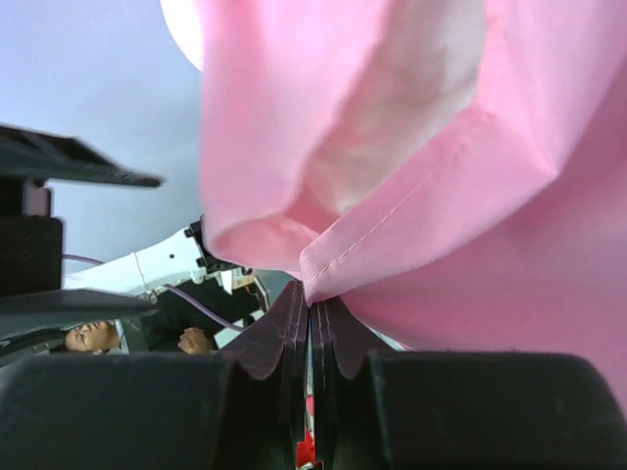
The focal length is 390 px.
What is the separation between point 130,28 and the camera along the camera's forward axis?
0.624 metres

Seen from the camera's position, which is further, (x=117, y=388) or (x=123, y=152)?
(x=123, y=152)

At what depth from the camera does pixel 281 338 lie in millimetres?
86

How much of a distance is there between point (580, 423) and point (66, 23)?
756mm

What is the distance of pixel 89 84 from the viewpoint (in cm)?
64.4

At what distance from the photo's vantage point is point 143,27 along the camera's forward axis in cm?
63.3

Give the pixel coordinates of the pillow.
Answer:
[411, 117]

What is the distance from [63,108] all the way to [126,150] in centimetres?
12.6

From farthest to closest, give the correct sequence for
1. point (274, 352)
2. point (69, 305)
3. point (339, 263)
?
1. point (69, 305)
2. point (339, 263)
3. point (274, 352)

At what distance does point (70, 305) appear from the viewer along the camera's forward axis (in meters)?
0.161

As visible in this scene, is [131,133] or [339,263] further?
[131,133]

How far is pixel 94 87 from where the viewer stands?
0.650m

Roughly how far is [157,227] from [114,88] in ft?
1.067

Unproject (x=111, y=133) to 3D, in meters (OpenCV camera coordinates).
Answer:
(-0.371, -0.185, 0.708)

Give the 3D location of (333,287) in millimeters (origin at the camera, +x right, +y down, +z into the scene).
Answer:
(7, 16, 114)

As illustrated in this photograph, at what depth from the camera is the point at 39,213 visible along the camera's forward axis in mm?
207

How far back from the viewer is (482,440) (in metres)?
0.028

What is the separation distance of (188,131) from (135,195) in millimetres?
177
